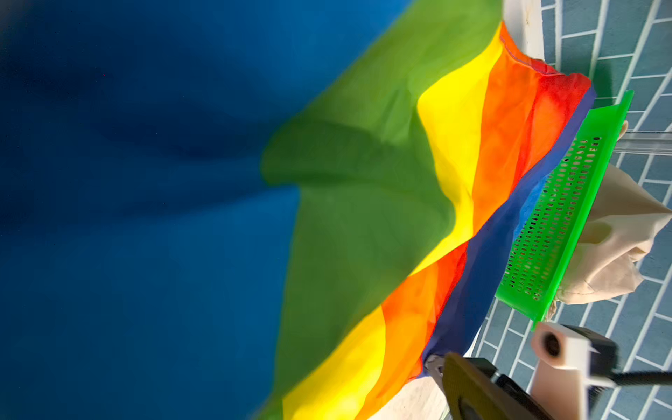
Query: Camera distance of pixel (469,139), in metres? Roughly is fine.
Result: Around 0.16 meters.
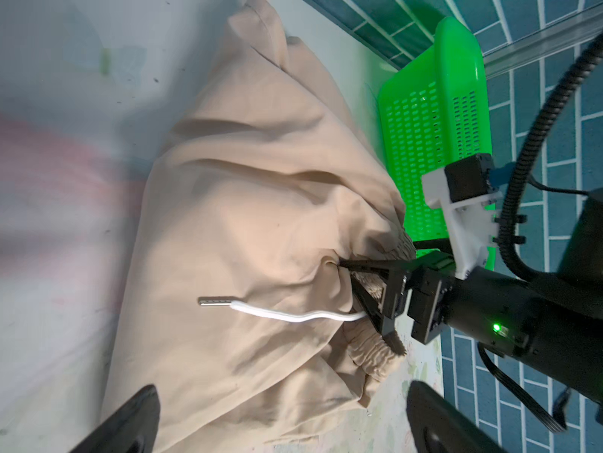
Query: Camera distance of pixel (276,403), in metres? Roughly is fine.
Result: Around 0.20 meters.
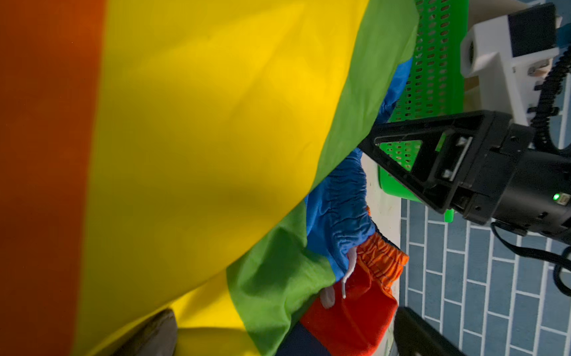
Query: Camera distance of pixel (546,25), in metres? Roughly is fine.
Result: Around 0.14 meters.
